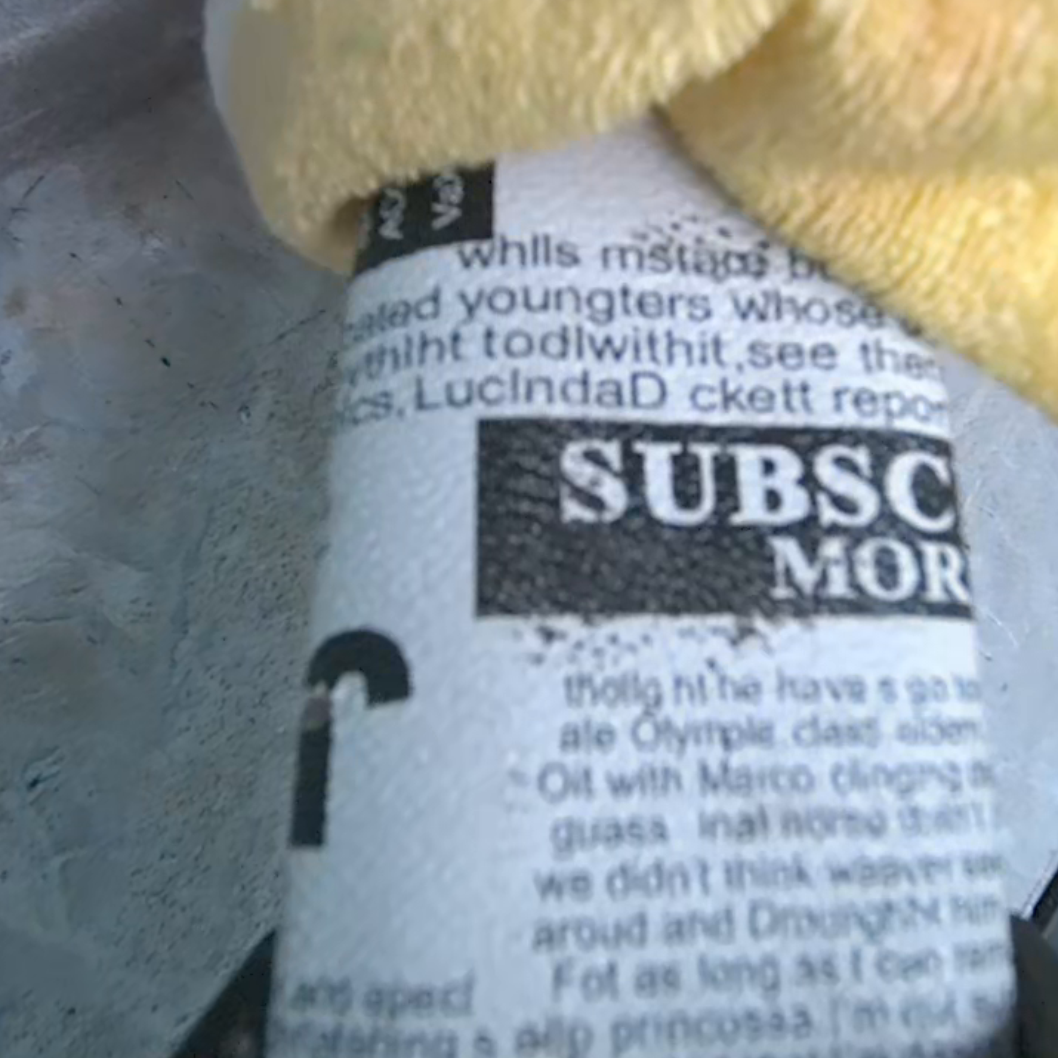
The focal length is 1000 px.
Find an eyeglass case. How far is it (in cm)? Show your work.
Location: (674, 718)
Opposite edges: (307, 696), (984, 723)
Size in the image = √((984 - 307)² + (723 - 696)²) = 678 px
Actual size ≈ 5.7 cm
Distance from the camera = focal length · actual size / size in the image = 1000 · 5.7 / 678 = 8.4 cm
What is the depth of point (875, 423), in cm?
9.2
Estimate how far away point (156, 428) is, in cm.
18.7
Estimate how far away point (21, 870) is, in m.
0.169
